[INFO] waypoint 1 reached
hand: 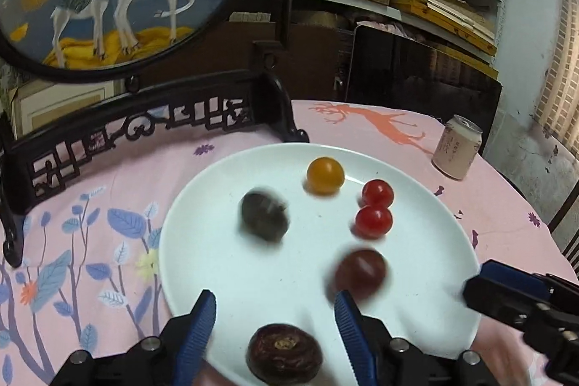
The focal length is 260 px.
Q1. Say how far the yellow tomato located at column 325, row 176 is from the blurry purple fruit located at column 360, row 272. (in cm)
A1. 11.6

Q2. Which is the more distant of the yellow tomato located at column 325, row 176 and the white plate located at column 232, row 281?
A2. yellow tomato

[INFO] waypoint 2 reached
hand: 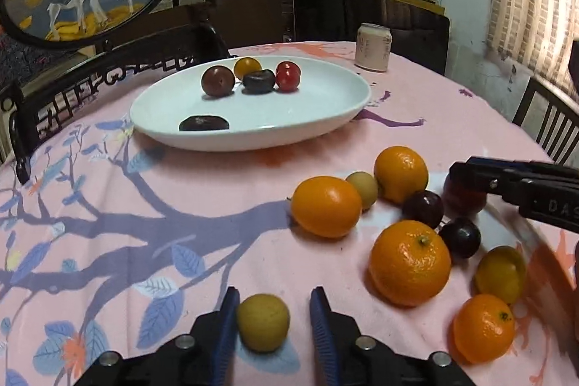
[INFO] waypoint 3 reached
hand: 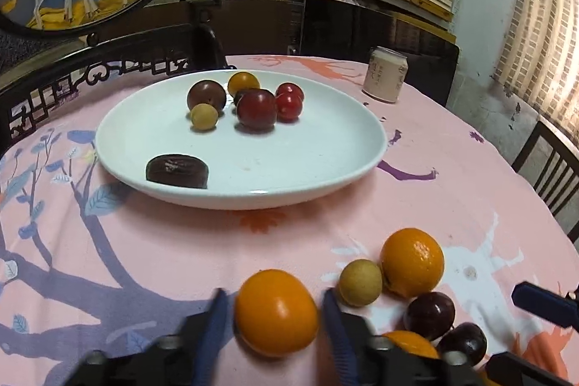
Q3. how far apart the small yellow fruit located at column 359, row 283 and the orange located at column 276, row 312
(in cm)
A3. 4.8

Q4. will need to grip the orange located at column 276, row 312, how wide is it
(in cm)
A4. 3.5

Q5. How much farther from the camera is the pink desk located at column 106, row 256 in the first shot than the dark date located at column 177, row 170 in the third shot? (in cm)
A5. 4.4

